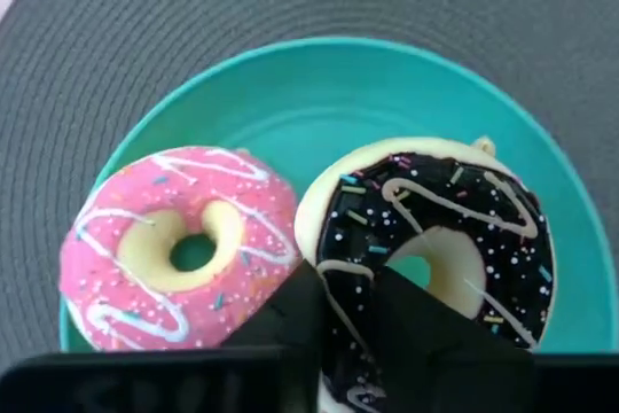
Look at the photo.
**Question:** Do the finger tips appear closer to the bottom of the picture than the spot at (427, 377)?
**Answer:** No

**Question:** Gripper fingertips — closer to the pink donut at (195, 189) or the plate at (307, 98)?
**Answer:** The pink donut

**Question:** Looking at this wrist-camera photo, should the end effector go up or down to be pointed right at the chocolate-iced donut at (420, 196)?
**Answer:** Up

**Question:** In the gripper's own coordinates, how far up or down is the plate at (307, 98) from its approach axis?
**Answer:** 46 mm up

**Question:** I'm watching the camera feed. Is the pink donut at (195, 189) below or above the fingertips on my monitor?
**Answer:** Above

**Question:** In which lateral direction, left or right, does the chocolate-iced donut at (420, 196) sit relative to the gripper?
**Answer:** Right

